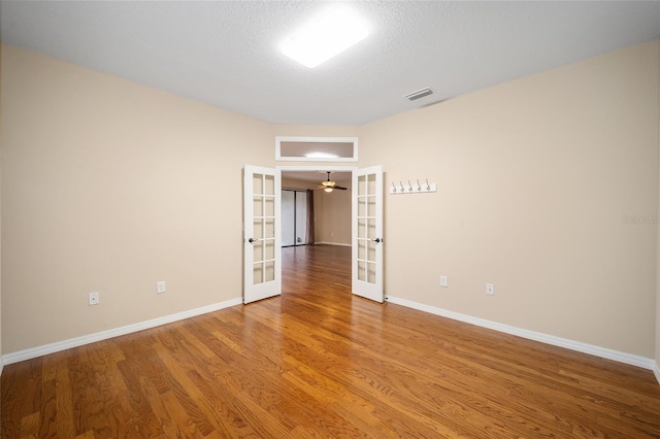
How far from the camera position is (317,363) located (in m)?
2.24

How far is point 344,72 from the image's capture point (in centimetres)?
263

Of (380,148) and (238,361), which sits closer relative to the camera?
(238,361)

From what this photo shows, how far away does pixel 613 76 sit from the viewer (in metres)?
2.29

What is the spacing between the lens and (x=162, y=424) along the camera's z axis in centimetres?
159

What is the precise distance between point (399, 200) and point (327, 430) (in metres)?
2.89

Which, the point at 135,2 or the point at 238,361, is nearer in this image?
the point at 135,2

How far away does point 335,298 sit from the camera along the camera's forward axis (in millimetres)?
3990

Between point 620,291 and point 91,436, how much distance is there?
13.1 ft

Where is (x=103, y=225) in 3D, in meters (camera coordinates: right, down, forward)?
(-2.26, 0.06, 2.64)

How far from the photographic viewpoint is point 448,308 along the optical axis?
3.28m

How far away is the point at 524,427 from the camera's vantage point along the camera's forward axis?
61.4 inches

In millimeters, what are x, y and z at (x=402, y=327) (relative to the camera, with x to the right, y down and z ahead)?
(821, 1217, 2982)

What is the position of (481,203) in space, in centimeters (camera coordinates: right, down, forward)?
(173, -18, 302)

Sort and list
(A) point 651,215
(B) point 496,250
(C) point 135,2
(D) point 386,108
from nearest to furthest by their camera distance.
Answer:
(C) point 135,2
(A) point 651,215
(B) point 496,250
(D) point 386,108

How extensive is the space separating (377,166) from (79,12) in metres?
3.24

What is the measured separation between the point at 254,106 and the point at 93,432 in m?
3.36

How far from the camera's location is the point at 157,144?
118 inches

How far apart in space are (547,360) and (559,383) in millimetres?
369

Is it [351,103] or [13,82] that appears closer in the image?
[13,82]

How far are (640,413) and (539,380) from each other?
0.50 metres

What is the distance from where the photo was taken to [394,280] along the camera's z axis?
3.83m

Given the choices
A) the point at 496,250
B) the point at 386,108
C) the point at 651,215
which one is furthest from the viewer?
the point at 386,108
